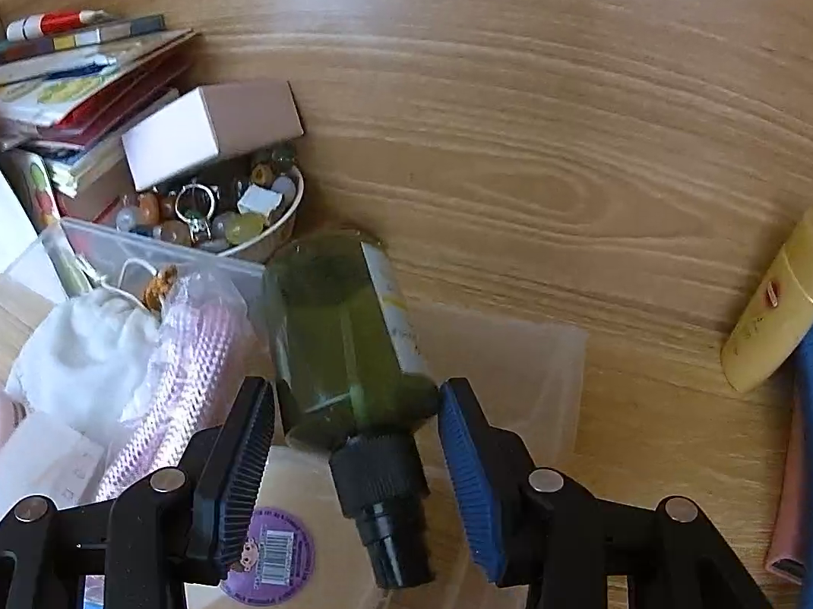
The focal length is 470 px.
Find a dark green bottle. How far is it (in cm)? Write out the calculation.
Location: (357, 389)
Endpoints: (284, 424), (438, 397)
Span in pixels = √((438 - 284)² + (424 - 397)²) = 156 px
Physical span ≈ 3.7 cm
Depth = focal length × physical span / span in pixels = 470 × 3.7 / 156 = 11.1 cm
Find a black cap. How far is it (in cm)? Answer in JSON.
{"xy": [382, 489], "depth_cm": 9.6}
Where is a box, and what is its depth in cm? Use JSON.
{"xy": [213, 122], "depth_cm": 20.0}
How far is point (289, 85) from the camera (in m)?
0.249
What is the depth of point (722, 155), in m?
0.168
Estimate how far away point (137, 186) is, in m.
0.239
